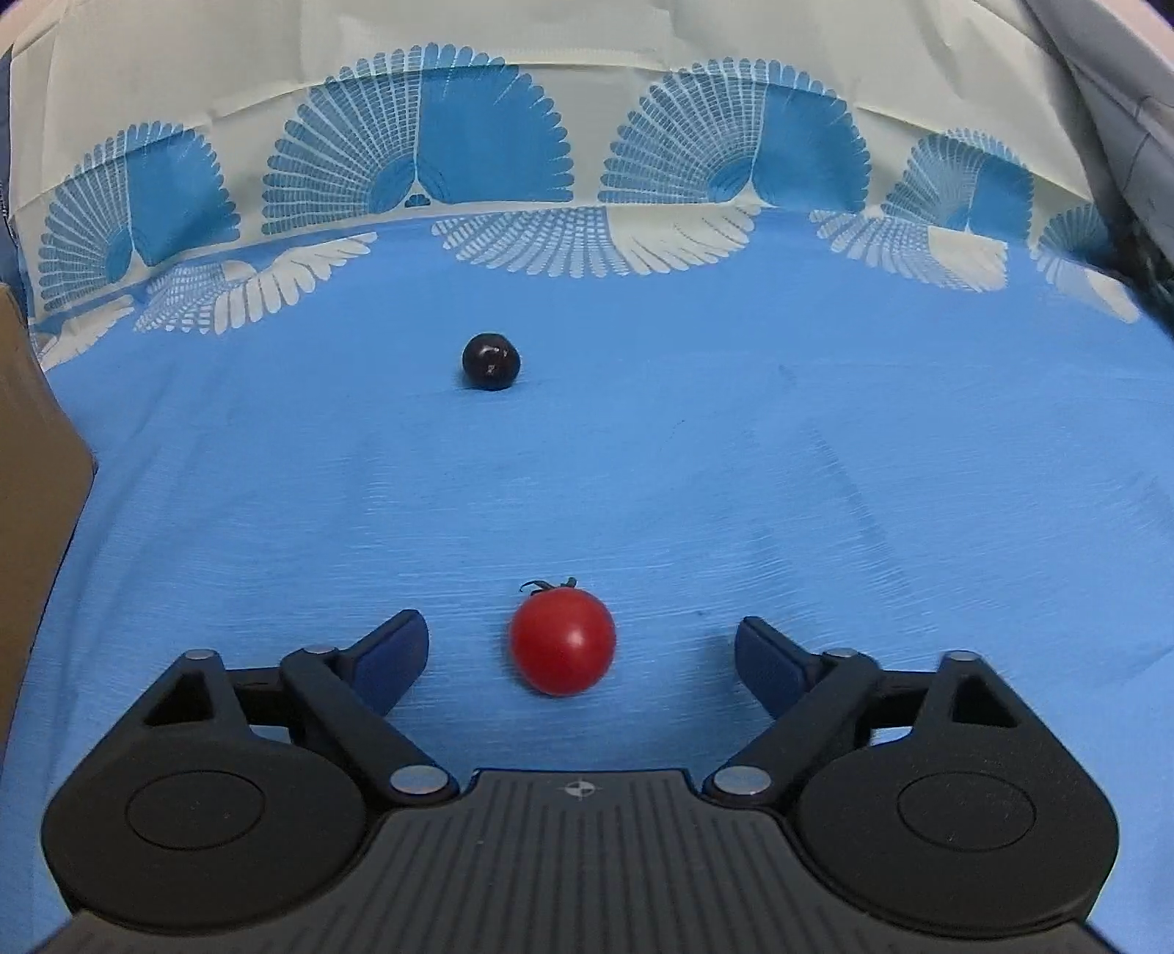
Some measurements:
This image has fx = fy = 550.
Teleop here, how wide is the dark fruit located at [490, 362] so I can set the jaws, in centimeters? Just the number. 2.7
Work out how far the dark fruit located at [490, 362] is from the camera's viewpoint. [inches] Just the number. 9.5
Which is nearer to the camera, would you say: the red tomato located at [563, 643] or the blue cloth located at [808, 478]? red tomato
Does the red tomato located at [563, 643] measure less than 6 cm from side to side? yes
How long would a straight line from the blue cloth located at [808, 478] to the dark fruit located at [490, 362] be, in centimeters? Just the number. 14.6
